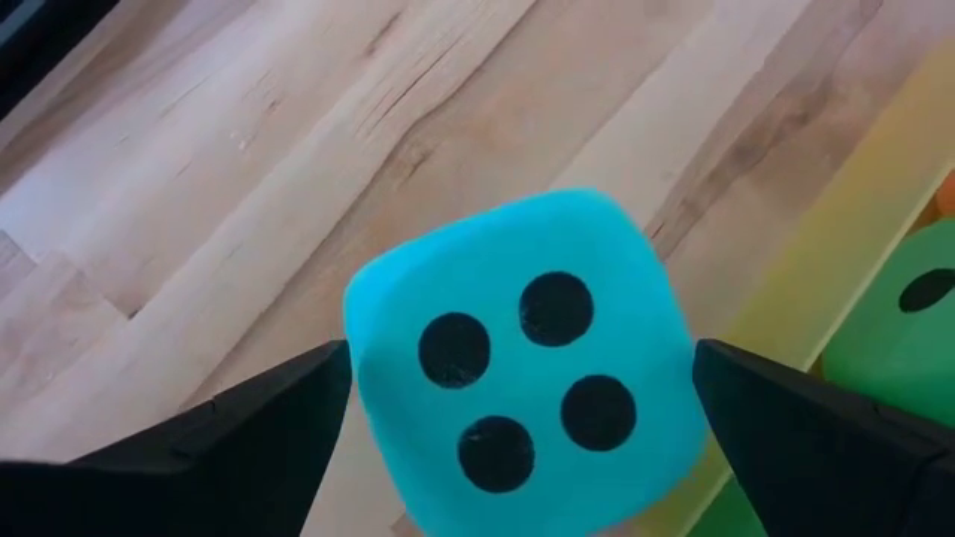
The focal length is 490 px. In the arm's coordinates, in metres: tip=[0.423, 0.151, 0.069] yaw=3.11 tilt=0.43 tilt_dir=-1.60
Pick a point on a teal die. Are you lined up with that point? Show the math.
Teal die: at (523, 379)
Spot straight below the gripper: (526, 356)
Offset right in the image ≈ -0.001 m
Offset up in the image ≈ -0.005 m
Image right, in the arm's axes = (cos(yaw), sin(yaw)) = (cos(3.11), sin(3.11)) = (-1.000, 0.032)
Image up, in the arm's axes = (-sin(yaw), cos(yaw)) = (-0.032, -1.000)
Move = offset right × image right + offset up × image up = -0.001 × (-1.000, 0.032) + (-0.005) × (-0.032, -1.000) = (0.001, 0.005) m
Target = tip + move = (0.423, 0.151) + (0.001, 0.005) = (0.424, 0.156) m
Distance to move = √(0.001² + 0.005²) = 0.005 m
Lined up (within 0.02 m)? 0.005 < 0.02, so yes
